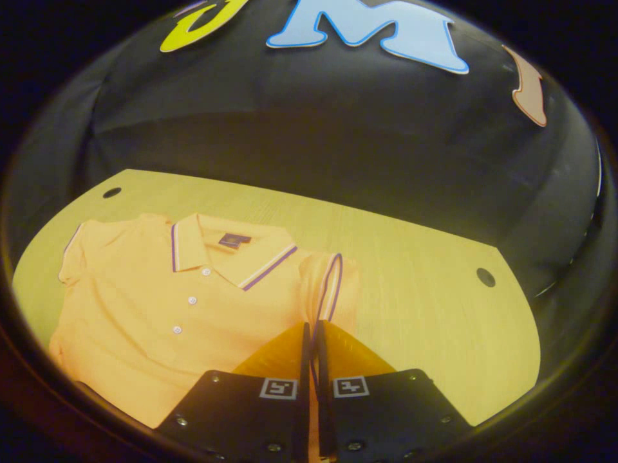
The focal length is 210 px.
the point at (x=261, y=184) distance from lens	445 millimetres
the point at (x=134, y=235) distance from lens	258 millimetres
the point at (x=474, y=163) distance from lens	290 millimetres
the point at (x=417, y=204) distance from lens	382 millimetres
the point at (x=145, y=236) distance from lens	261 millimetres
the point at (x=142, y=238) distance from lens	255 millimetres
